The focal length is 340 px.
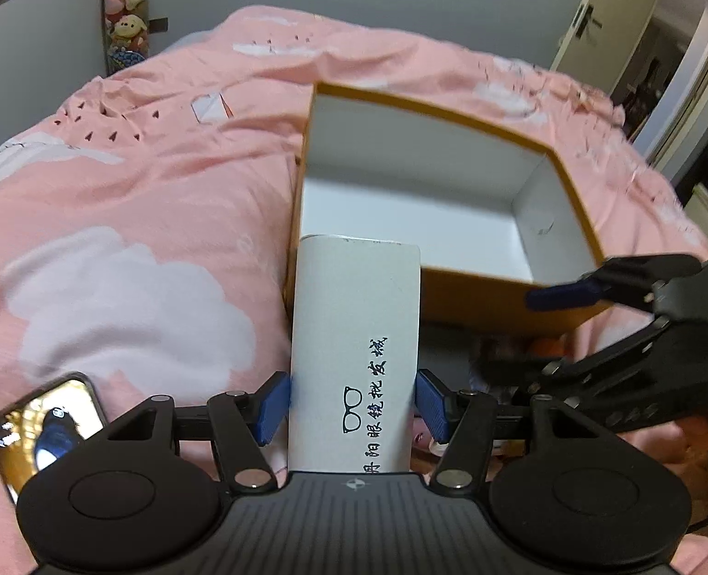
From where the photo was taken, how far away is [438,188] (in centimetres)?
42.3

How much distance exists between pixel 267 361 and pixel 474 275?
14.5 cm

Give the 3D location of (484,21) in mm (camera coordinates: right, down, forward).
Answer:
(740, -1524, 1411)

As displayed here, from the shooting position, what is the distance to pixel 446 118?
33.4cm

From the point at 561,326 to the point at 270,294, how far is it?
0.28m

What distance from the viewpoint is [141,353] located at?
14.3 centimetres

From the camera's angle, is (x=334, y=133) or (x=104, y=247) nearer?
(x=104, y=247)

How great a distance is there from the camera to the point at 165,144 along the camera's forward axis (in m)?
0.35

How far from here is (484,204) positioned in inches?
16.98

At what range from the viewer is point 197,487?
0.173 feet

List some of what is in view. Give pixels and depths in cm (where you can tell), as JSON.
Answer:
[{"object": "phone", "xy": [40, 430]}, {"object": "white glasses box", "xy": [355, 338]}, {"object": "open orange box", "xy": [578, 204], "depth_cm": 30.9}, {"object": "door", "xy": [597, 30]}, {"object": "pink quilt", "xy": [137, 182], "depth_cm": 25.8}]

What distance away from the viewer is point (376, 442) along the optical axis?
140mm

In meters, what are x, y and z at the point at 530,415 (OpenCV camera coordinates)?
(0.051, 0.037, 0.085)

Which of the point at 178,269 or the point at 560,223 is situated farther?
the point at 560,223

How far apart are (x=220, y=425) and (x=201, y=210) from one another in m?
0.19

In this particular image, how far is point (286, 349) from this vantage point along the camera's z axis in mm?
236

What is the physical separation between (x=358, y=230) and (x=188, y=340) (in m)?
0.23

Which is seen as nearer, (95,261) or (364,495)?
(364,495)
